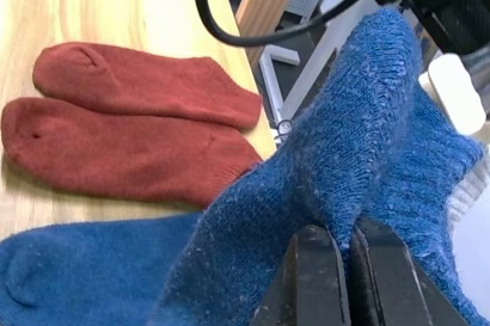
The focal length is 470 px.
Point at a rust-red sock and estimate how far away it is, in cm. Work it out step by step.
Position in the image: (97, 77)
Edges: (33, 70), (260, 98)
Apparent span = sqrt((260 - 33)^2 + (98 - 70)^2) = 229 px
Real span: about 19.5 cm
Distance = focal length * real span / apparent span = 470 * 19.5 / 229 = 40.0 cm
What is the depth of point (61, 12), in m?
0.448
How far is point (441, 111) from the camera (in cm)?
12.4
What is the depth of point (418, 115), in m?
0.121
